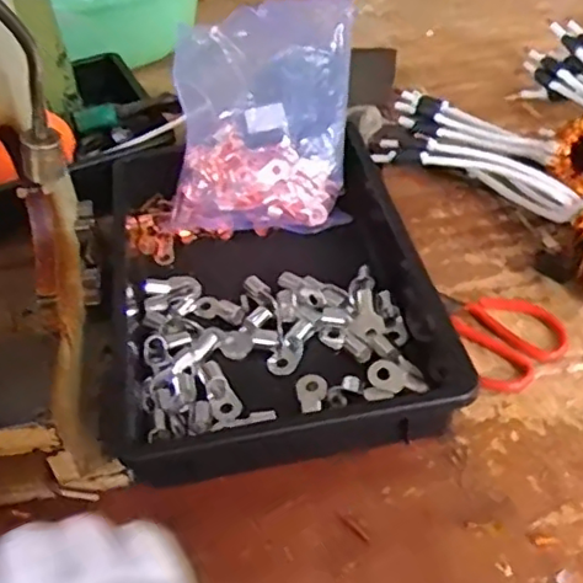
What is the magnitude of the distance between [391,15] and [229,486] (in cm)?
79.4

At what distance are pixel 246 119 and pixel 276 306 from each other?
19.9 centimetres

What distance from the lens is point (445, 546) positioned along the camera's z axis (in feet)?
1.54

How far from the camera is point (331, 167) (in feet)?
2.23

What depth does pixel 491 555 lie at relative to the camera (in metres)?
0.46

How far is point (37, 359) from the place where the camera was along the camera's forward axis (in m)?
0.48

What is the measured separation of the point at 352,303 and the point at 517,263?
163mm

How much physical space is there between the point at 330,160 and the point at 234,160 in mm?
91

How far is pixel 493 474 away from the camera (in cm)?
50.6

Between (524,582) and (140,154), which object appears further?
(140,154)

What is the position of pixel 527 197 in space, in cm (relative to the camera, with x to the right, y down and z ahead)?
(22.7, -9.1, 70.4)

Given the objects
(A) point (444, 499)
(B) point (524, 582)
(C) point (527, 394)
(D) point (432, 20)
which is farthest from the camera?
(D) point (432, 20)

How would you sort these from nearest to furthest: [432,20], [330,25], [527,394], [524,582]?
1. [524,582]
2. [527,394]
3. [330,25]
4. [432,20]

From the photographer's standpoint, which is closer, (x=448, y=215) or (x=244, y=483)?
(x=244, y=483)

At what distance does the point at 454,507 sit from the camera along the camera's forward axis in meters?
0.49

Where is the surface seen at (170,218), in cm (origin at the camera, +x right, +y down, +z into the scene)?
(-12.0, -7.2, 70.6)

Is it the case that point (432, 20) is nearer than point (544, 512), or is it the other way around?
point (544, 512)

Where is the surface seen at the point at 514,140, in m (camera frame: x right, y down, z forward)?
(0.222, -0.150, 0.726)

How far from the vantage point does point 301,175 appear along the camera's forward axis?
675 mm

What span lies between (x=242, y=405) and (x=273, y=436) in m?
0.09

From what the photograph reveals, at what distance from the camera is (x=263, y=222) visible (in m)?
0.69

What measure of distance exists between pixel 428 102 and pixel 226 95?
0.865ft

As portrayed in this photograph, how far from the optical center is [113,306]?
0.61m
